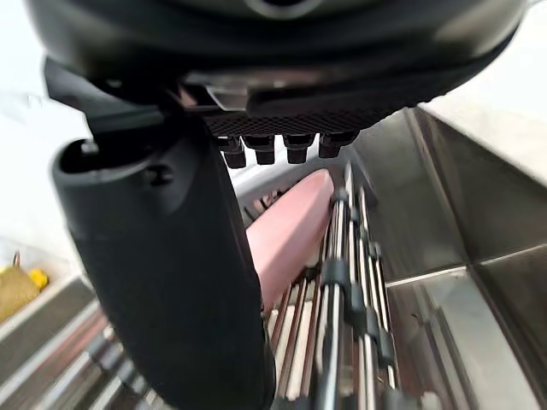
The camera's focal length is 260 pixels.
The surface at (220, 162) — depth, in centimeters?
Close to 6.4 centimeters.
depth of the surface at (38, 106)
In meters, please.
The camera is 0.492 meters from the surface at (38, 106).
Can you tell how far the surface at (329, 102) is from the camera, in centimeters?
Close to 6.0 centimeters.
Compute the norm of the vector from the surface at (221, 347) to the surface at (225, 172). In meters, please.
Estimated: 0.044 meters.
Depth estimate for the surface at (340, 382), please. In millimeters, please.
Maybe 91 millimeters.
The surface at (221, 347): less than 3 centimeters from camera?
No.
